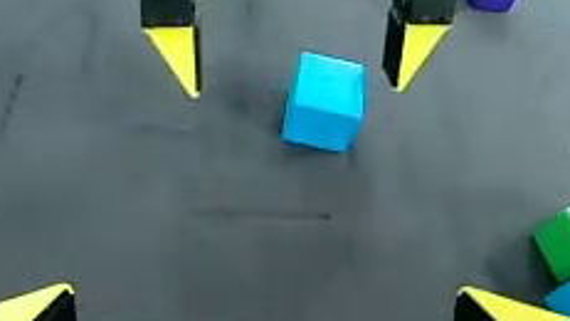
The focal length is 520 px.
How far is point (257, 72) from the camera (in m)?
0.26
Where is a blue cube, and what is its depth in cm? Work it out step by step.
Pixel: (324, 112)
Edge pixels: (317, 146), (336, 59)
Size in the image = √((336 - 317)² + (146 - 59)²) = 89 px
Physical size ≈ 4.0 cm
Distance from the camera = focal length × physical size / size in the image = 520 × 4.0 / 89 = 23.4 cm
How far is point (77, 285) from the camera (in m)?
0.19
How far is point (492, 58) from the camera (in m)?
0.30
